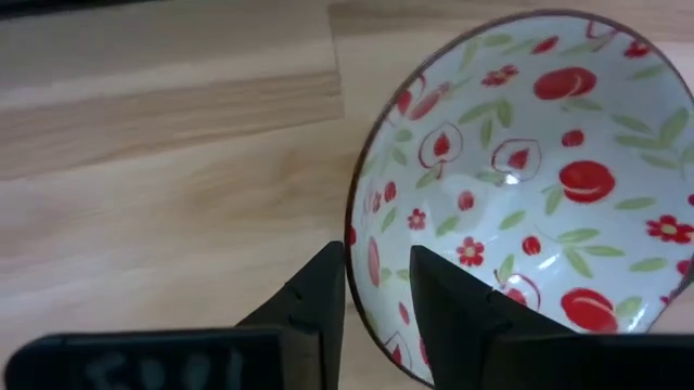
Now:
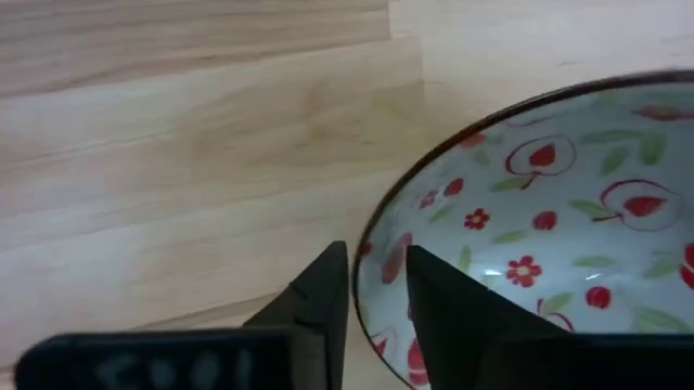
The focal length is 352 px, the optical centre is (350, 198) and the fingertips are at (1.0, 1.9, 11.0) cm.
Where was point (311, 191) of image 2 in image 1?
[286, 239]
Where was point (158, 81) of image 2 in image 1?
[165, 155]
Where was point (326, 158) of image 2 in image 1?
[297, 212]
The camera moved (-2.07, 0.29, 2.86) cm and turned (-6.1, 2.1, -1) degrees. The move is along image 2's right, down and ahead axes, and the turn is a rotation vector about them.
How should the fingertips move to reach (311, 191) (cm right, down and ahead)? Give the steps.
Same point in image 1: (286, 239)
Lens distortion: small
Without the rotation = (286, 239) rotated by (6.1, -2.1, 1) degrees = (273, 200)
Shift in x = 273 − 311 = -38 px
Pixels from centre = 273 − 350 = -77 px
Depth = (focal length × move right − pixels from centre × move ahead) ÷ shift = (352 × (-2.07) − (-77) × 2.86) ÷ (-38) = (-728.64 − (-220.22)) ÷ (-38) = -508.42 ÷ (-38) = 13.4 cm
Right of the camera = (x − centre x) × depth ÷ focal length = (311 − 350) × 13.4 ÷ 352 = -1.5 cm
Down from the camera = (y − centre y) × depth ÷ focal length = (191 − 198) × 13.4 ÷ 352 = -0.3 cm
Offset = (right, down, depth) − fingertips = (-1.5, -0.3, 13.4) − (1.0, 1.9, 11.0) = (-2.5, -2.2, 2.4) cm
Between the fingers? no
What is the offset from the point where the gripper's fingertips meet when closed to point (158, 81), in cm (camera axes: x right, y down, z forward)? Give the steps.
Same point in image 1: (165, 155)
Lens distortion: small
Without the rotation = (165, 155) rotated by (6.1, -2.1, 1) degrees = (145, 112)
Shift in y = 112 − 81 = 31 px
Pixels from centre = 112 − 198 = -86 px
Depth = (focal length × move down − pixels from centre × move ahead) ÷ shift = (352 × 0.29 − (-86) × 2.86) ÷ 31 = (102.08 − (-245.96)) ÷ 31 = 348.04 ÷ 31 = 11.2 cm
Right of the camera = (x − centre x) × depth ÷ focal length = (158 − 350) × 11.2 ÷ 352 = -6.1 cm
Down from the camera = (y − centre y) × depth ÷ focal length = (81 − 198) × 11.2 ÷ 352 = -3.7 cm
Offset = (right, down, depth) − fingertips = (-6.1, -3.7, 11.2) − (1.0, 1.9, 11.0) = (-7.1, -5.6, 0.2) cm
Between the fingers? no
